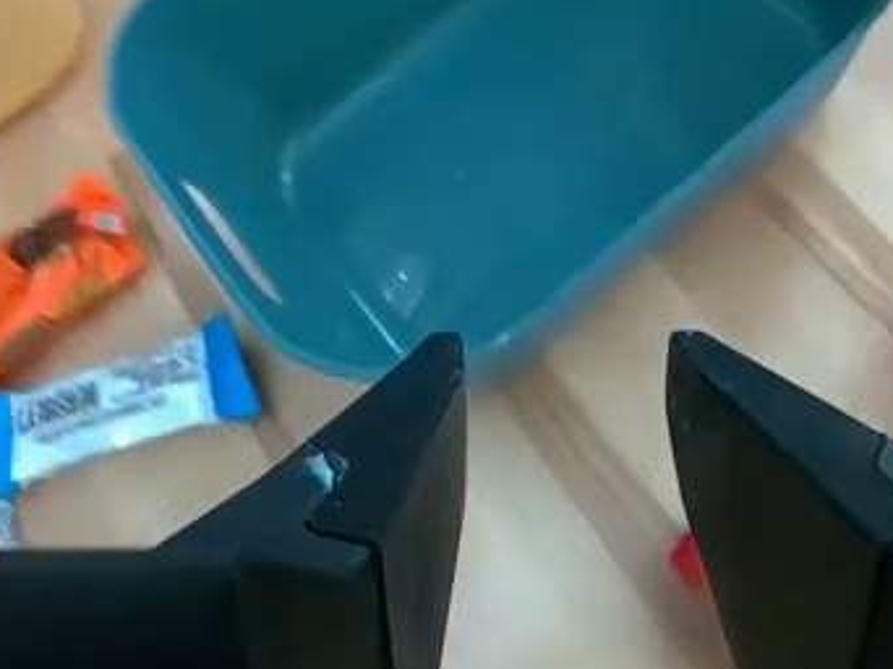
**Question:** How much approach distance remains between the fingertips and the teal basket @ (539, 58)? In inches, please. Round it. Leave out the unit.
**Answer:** 8

